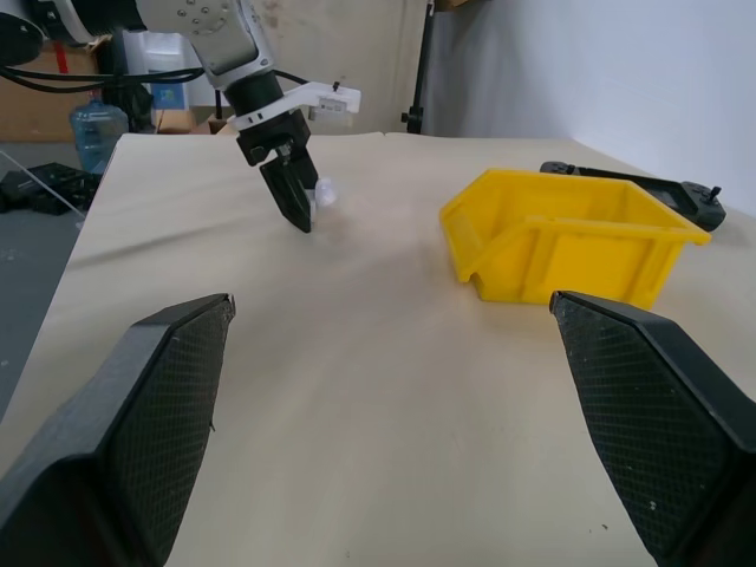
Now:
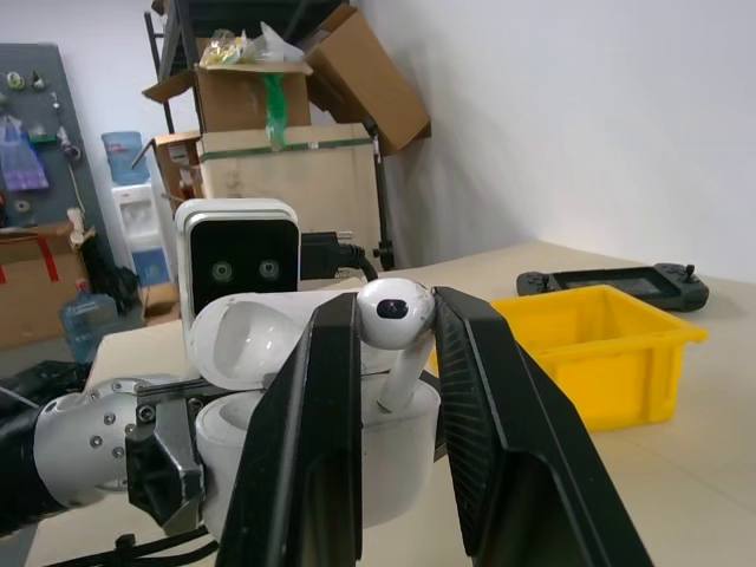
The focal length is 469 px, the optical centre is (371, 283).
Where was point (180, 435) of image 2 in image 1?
moved
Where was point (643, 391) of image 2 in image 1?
[631, 278]
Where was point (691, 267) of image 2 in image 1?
[716, 190]
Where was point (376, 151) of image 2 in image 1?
[430, 2]
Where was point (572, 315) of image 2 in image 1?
[586, 203]
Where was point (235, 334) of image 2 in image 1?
moved
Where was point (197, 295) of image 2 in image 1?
moved
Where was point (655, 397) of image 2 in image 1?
[640, 286]
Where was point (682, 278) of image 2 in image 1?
[704, 199]
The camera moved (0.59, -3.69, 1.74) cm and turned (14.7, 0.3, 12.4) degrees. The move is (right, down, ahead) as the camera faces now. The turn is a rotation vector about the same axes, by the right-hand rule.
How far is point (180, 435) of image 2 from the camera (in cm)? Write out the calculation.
Same point in image 1: it moved, so can't triangulate
Depth ≈ 12.6 cm
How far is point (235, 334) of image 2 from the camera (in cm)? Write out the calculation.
Same point in image 1: it moved, so can't triangulate
Depth ≈ 12.5 cm
